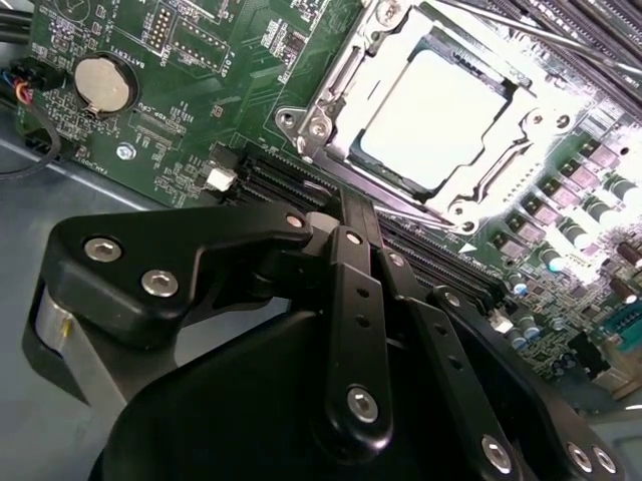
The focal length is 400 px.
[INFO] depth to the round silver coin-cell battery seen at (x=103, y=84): 0.15 m.
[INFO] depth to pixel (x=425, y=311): 0.10 m.
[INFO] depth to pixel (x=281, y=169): 0.17 m.
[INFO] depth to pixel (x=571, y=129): 0.16 m.
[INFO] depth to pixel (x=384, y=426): 0.06 m.
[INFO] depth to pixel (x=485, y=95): 0.15 m.
